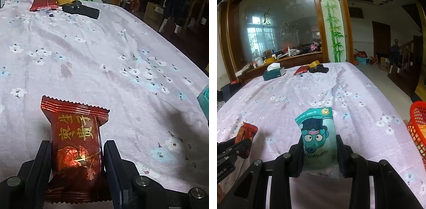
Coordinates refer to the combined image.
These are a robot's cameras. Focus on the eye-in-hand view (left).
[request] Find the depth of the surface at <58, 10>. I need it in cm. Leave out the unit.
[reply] 50.4
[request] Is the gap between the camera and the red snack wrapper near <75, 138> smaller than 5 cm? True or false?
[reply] False
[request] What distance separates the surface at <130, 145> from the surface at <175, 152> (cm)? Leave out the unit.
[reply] 5.6
